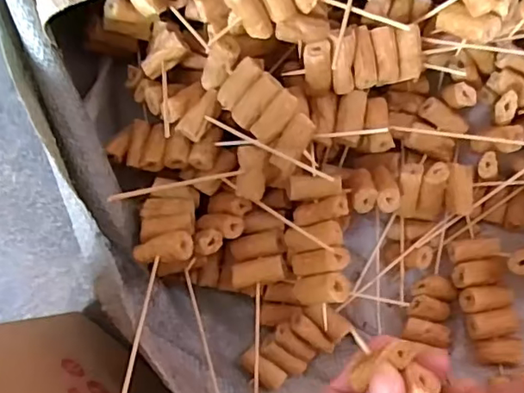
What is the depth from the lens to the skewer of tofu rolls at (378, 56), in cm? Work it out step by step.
Opposite edges: (282, 74), (422, 45)
True size across the view ≈ 9.8 cm
Size in the image = √((422 − 282)² + (74 − 45)²) = 143 px
Focal length ≈ 560 px
Depth = focal length × true size / size in the image = 560 × 9.8 / 143 = 38.4 cm
